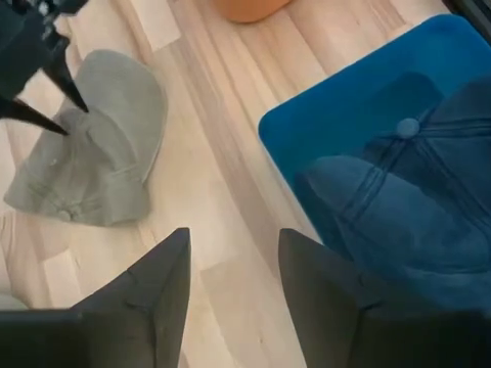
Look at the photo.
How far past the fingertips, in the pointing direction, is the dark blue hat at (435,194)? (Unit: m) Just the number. 0.121
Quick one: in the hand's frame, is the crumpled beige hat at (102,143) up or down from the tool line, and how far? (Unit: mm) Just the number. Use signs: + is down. +25
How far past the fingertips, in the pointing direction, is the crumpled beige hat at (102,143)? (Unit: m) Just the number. 0.245
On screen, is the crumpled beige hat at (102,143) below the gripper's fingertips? no
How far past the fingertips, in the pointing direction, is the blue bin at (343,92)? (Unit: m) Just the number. 0.223
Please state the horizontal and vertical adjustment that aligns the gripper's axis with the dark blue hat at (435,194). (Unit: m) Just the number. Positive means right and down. [+0.151, +0.032]
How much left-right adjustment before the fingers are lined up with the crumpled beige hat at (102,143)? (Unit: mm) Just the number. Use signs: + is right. -119
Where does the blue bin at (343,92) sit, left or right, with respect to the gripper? right
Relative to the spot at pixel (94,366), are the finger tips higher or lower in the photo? higher
